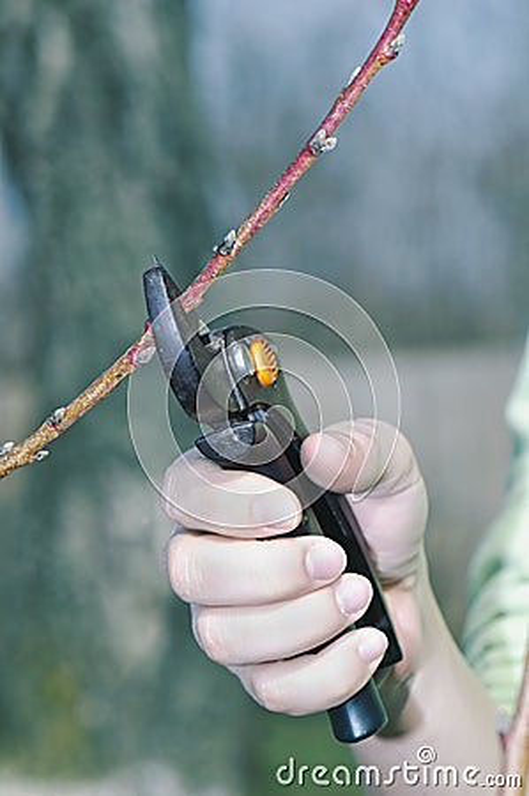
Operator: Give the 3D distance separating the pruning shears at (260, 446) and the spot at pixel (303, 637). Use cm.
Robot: I'd say 11.3 centimeters.
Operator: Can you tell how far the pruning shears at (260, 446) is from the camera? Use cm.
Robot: Estimated at 68.5 centimeters.
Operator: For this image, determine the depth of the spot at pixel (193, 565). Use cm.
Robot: The depth is 77.5 centimeters.
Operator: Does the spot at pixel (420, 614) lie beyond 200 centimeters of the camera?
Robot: no
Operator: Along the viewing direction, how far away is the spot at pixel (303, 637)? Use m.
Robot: The spot at pixel (303, 637) sits about 0.761 meters away.
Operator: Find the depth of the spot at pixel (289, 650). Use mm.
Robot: 766 millimeters from the camera.
